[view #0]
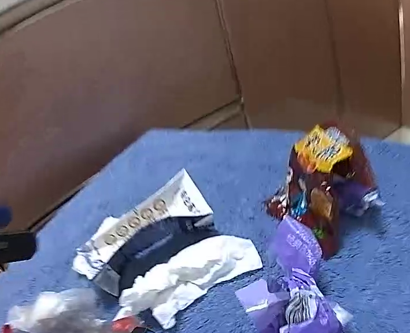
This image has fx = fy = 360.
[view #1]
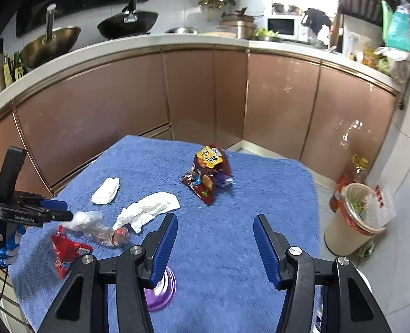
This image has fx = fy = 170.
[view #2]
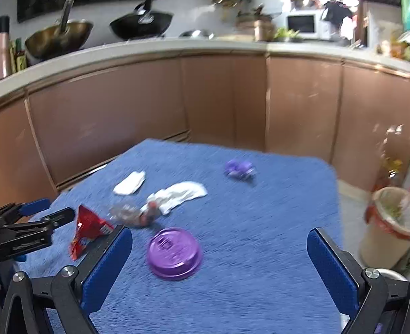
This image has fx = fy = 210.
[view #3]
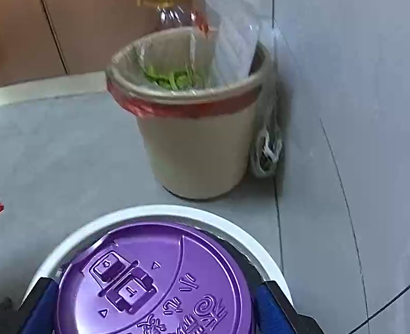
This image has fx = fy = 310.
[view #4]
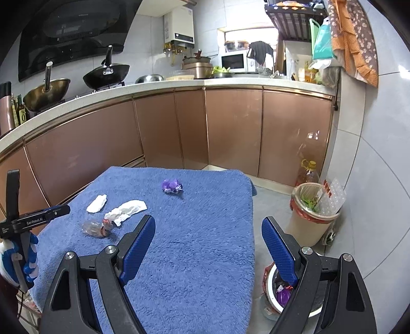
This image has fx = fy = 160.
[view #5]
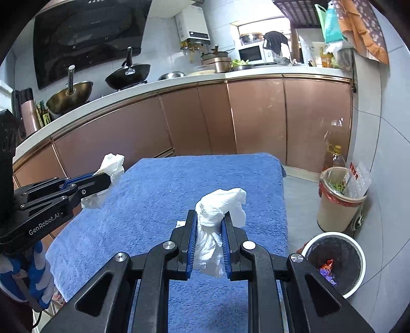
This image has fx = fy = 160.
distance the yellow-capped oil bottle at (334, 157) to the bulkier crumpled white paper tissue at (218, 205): 95.4 cm
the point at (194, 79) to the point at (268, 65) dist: 86.3 cm
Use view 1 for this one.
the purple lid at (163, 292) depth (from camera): 16.8 cm
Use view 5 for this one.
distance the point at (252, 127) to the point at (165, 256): 117.8 cm
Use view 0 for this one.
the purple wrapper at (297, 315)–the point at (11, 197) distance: 53.2 cm
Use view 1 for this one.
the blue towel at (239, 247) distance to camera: 23.2 cm
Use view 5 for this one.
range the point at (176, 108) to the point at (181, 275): 87.3 cm
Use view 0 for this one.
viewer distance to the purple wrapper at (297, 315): 18.4 cm
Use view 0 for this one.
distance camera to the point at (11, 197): 54.6 cm
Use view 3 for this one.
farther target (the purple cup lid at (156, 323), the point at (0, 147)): The point at (0, 147)
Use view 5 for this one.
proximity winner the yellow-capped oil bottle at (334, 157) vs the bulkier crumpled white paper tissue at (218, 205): The bulkier crumpled white paper tissue
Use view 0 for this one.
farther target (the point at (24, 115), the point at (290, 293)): The point at (24, 115)
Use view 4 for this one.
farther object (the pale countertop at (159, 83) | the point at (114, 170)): The pale countertop at (159, 83)
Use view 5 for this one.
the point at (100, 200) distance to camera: 15.0 cm
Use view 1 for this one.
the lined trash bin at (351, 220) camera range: 44.2 cm
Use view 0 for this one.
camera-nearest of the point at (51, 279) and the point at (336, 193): The point at (336, 193)
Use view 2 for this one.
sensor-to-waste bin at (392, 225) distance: 44.0 cm
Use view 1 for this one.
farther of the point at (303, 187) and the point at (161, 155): The point at (161, 155)
